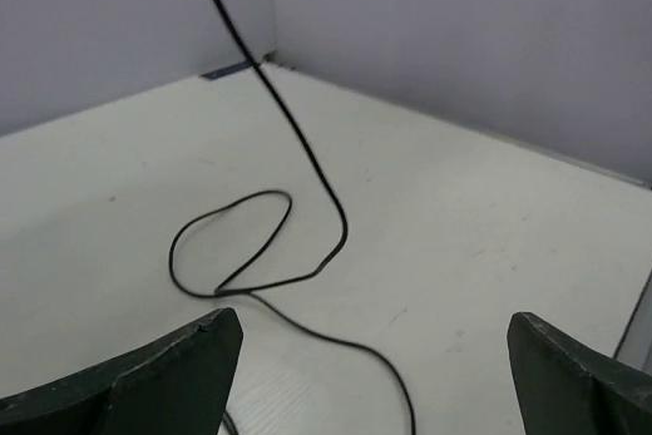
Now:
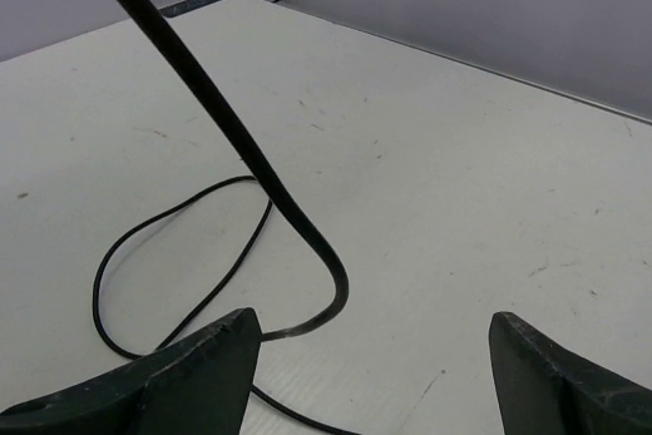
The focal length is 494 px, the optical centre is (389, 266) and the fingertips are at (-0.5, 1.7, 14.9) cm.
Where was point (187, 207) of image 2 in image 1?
[230, 208]
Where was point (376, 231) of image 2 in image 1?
[364, 226]
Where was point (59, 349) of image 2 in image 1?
[147, 290]
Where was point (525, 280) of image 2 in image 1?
[467, 259]
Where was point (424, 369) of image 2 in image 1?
[393, 307]
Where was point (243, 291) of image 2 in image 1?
[271, 260]
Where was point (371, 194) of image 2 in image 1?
[362, 204]
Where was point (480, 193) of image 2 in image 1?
[441, 205]
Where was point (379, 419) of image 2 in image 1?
[361, 333]
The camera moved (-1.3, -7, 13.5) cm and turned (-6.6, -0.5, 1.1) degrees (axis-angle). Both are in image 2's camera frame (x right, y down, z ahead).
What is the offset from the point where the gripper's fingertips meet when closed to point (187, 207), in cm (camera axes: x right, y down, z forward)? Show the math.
Same point in image 1: (230, 208)
Lens distortion: small
Without the rotation = (230, 208) rotated by (6.6, 0.5, -1.1) degrees = (230, 153)
Disparity in y = 153 - 207 = -54 px
Pixels from centre = 153 - 266 = -113 px
Depth = (focal length * move down - pixels from centre * move ahead) / disparity = (494 * (-7) - (-113) * 13.5) / (-54) = (-3458 - (-1525.5)) / (-54) = -1932.5 / (-54) = 35.8 cm
Right of the camera = (x - centre x) * depth / focal length = (187 - 389) * 35.8 / 494 = -14.6 cm
Down from the camera = (y - centre y) * depth / focal length = (207 - 266) * 35.8 / 494 = -4.3 cm
Offset = (right, down, depth) - fingertips = (-14.6, -4.3, 35.8) - (-0.5, 1.7, 14.9) = (-14.1, -6.0, 20.9) cm
Is that point where the fingertips would close? no
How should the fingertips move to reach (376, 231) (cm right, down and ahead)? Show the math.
Same point in image 1: (364, 226)
Lens distortion: small
Without the rotation = (364, 226) rotated by (6.6, 0.5, -1.1) degrees = (367, 168)
Disparity in y = 168 - 231 = -63 px
Pixels from centre = 168 - 266 = -98 px
Depth = (focal length * move down - pixels from centre * move ahead) / disparity = (494 * (-7) - (-98) * 13.5) / (-63) = (-3458 - (-1323)) / (-63) = -2135 / (-63) = 33.9 cm
Right of the camera = (x - centre x) * depth / focal length = (376 - 389) * 33.9 / 494 = -0.9 cm
Down from the camera = (y - centre y) * depth / focal length = (231 - 266) * 33.9 / 494 = -2.4 cm
Offset = (right, down, depth) - fingertips = (-0.9, -2.4, 33.9) - (-0.5, 1.7, 14.9) = (-0.4, -4.1, 19.0) cm
Is that point where the fingertips would close? no
